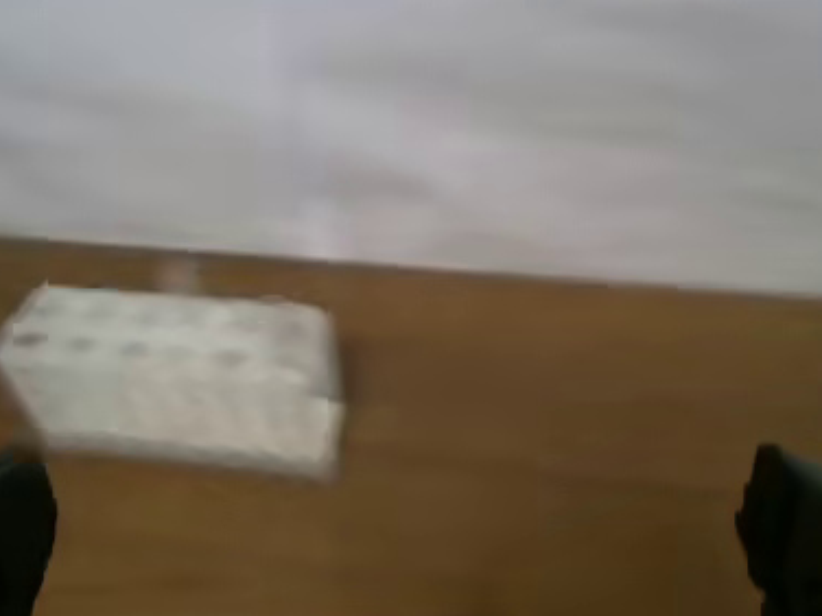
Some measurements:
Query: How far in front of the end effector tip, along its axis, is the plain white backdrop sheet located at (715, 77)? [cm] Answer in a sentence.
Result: Projected onto the approach axis, the distance from the fingertips to the plain white backdrop sheet located at (715, 77) comes to 36.6 centimetres.
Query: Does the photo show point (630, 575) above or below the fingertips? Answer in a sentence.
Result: In the photo, point (630, 575) is below the fingertips.
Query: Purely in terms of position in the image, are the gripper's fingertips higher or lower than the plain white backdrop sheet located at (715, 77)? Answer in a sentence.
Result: The gripper's fingertips are lower in the image.
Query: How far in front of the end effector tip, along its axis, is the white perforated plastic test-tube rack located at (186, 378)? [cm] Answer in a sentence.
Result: Projected onto the approach axis, the distance from the fingertips to the white perforated plastic test-tube rack comes to 21.3 centimetres.
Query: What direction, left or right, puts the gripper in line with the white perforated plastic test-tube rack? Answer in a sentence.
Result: Measured against the claw, the white perforated plastic test-tube rack lies left.
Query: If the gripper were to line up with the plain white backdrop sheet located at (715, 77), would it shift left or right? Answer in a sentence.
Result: Relative to the gripper, the plain white backdrop sheet located at (715, 77) is on the right.
